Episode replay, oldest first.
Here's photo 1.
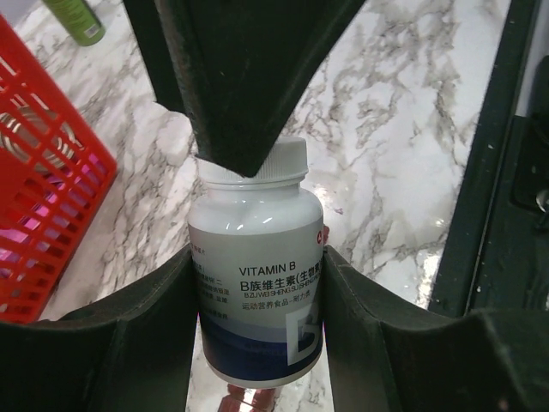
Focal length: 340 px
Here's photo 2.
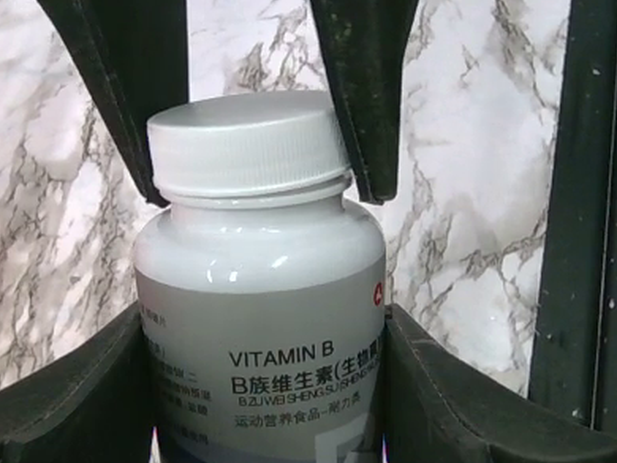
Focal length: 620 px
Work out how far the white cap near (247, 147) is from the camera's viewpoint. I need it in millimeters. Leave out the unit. 102
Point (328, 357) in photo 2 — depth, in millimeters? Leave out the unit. 109
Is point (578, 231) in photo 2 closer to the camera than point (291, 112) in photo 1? No
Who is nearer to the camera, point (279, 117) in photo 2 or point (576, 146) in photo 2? point (279, 117) in photo 2
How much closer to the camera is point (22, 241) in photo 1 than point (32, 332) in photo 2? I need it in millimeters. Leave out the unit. 73
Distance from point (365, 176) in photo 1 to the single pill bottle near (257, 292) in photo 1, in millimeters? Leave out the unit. 288
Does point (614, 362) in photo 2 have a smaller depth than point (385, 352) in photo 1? No
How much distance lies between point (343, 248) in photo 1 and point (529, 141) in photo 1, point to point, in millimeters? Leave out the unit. 232
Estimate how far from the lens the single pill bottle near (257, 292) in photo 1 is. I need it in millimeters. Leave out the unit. 107
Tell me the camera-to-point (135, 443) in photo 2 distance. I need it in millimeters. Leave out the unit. 118
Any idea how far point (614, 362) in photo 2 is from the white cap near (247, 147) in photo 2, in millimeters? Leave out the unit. 300
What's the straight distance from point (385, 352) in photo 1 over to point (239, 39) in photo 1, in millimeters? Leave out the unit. 65
